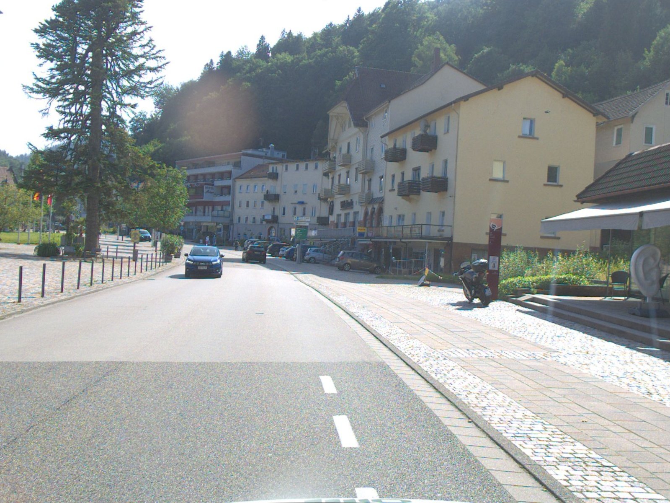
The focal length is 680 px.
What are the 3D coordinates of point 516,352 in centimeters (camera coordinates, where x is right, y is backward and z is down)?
(292, -1095, 155)

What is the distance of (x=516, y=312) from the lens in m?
18.1

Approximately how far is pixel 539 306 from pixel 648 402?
11.5 metres

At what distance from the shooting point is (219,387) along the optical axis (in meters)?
7.60

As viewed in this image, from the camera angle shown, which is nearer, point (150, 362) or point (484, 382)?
point (484, 382)

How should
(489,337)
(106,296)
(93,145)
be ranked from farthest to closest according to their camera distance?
(93,145) → (106,296) → (489,337)

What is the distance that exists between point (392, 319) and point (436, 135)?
39.5 m

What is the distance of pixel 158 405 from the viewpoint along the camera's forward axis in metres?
6.59

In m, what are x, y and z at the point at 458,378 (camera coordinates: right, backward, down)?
(1.53, -8.45, 1.50)

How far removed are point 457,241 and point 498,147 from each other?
728 cm

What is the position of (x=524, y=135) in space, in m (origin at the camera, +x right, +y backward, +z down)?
(14.28, -51.08, -8.31)

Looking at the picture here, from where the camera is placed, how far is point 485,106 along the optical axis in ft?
162

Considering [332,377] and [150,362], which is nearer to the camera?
[332,377]

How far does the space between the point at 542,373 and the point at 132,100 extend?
35480 mm

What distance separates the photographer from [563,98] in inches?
2011

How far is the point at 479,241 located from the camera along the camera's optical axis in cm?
4957

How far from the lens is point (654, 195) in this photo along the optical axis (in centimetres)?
1877

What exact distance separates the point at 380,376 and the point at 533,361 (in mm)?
2991

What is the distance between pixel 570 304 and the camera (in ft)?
58.0

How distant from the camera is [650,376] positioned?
9220mm

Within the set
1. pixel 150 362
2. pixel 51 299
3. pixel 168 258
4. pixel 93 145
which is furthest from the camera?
pixel 168 258

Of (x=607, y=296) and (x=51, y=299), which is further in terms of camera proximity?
(x=607, y=296)

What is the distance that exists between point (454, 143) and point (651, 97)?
18321 mm
